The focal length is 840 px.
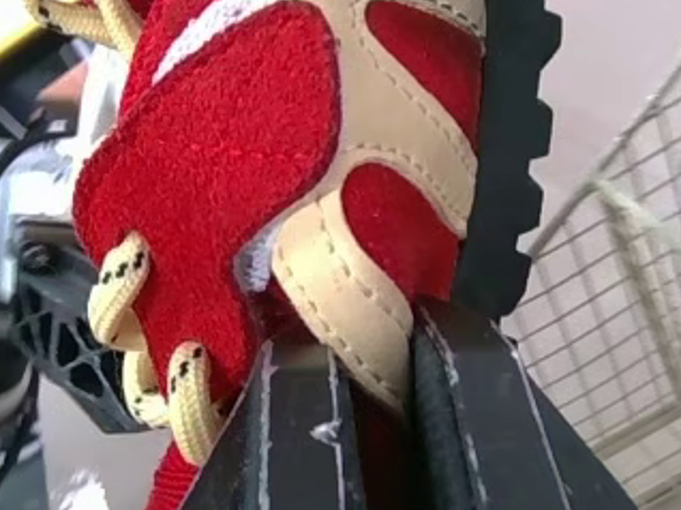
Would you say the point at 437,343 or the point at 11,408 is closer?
the point at 437,343

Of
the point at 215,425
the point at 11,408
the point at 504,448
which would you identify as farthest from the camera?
the point at 11,408

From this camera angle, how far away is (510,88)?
12.4cm

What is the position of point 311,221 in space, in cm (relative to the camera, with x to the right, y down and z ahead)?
(-0.3, -0.3, 9.0)

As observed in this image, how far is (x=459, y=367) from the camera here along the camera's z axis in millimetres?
74

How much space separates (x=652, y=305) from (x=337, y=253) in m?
0.231

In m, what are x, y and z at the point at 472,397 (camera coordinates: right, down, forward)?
(0.011, 0.012, 0.071)

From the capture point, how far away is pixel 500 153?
0.392ft

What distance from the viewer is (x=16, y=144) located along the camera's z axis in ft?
1.022

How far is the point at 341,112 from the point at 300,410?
38 millimetres

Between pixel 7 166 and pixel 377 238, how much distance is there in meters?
0.251

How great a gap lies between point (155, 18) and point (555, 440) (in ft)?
0.228

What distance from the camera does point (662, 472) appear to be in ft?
1.030

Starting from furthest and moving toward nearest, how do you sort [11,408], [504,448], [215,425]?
[11,408], [215,425], [504,448]

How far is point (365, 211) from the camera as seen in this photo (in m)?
0.093

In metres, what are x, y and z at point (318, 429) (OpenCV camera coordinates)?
(-0.002, 0.014, 0.068)

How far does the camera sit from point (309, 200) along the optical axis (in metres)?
0.090

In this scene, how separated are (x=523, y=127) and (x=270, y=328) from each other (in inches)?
2.12

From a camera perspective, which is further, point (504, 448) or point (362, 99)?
point (362, 99)

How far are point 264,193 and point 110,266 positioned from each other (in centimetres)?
2.8

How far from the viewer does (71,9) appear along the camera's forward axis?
142 millimetres

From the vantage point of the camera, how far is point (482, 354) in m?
0.076
